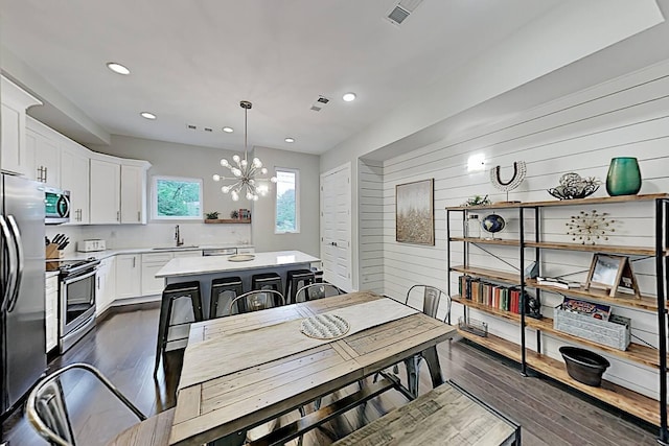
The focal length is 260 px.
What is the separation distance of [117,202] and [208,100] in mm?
2700

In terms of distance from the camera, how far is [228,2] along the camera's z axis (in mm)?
1875

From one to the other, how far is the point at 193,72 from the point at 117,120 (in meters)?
2.35

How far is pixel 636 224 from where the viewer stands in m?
2.00

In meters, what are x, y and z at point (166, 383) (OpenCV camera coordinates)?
(-1.54, 1.48, 2.35)

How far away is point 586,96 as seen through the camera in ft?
7.23

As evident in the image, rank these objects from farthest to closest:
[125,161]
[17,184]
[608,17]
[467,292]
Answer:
1. [125,161]
2. [467,292]
3. [17,184]
4. [608,17]

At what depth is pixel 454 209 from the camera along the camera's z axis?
299 centimetres

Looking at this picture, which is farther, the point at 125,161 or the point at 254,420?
the point at 125,161

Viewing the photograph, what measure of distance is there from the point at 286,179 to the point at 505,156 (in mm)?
4208

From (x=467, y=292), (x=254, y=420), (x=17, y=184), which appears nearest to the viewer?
(x=254, y=420)

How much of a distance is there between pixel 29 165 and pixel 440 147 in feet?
16.2

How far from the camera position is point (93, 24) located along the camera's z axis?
2094mm

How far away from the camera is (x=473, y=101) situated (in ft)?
8.23

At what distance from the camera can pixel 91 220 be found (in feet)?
13.5

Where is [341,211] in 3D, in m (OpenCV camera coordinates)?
(0.14, -0.23, 5.11)

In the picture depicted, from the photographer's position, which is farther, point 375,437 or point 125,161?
point 125,161

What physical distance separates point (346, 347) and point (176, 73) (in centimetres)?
321

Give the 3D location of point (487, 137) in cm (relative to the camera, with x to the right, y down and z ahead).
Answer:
(180, -101, 299)

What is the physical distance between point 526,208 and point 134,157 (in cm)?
634

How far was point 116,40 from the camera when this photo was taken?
2258 mm

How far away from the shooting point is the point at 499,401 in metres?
2.09

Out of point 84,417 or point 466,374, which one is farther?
point 466,374
